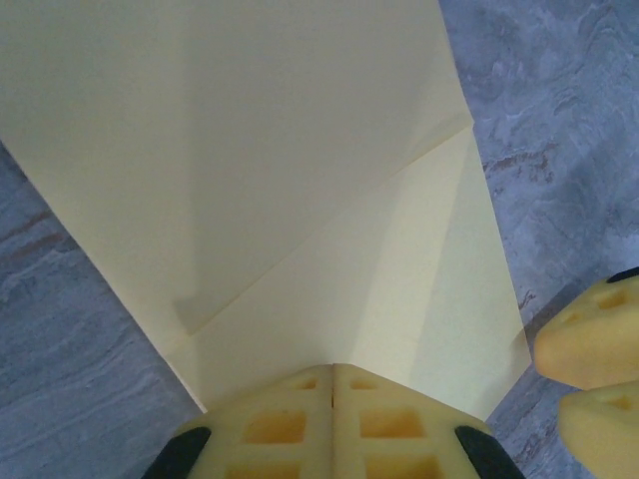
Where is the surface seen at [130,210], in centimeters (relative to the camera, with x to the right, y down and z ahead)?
(-3.3, -0.5, 6.6)

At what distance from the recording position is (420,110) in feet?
0.329

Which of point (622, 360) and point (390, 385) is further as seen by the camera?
point (622, 360)

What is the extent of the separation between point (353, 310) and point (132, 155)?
0.059 m

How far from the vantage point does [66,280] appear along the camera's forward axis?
6.3 cm

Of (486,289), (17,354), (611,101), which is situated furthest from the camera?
(611,101)

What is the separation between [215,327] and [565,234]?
13.7cm

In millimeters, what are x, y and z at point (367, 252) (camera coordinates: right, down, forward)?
(11, 3, 97)

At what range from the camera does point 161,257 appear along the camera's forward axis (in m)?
0.070

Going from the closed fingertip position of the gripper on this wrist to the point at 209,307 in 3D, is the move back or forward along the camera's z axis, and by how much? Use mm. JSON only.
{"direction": "back", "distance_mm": 17}

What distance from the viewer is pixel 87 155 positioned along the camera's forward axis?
62mm

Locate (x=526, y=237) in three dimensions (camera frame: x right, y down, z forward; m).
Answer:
(0.070, -0.001, 0.135)

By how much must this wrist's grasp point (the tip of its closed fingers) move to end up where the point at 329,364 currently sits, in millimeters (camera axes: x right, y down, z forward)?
(0, -6, -2)

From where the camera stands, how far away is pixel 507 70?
11.8cm

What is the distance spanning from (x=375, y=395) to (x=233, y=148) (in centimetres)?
5.4

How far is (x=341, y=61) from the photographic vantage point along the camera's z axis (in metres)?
0.086

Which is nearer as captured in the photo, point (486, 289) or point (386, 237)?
point (386, 237)

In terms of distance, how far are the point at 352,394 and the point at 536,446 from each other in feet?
0.429

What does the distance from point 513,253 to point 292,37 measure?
0.327ft

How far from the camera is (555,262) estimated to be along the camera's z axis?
149 mm

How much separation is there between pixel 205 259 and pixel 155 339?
1.7 centimetres

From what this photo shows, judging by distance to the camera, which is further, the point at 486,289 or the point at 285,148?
the point at 486,289

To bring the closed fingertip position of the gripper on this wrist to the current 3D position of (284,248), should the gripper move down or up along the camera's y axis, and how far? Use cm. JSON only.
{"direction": "up", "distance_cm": 3.3}

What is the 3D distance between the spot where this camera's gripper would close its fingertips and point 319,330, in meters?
0.014

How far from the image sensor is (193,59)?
69 millimetres

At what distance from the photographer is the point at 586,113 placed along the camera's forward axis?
14.8 cm

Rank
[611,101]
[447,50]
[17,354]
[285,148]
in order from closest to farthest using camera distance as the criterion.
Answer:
[17,354] → [285,148] → [447,50] → [611,101]
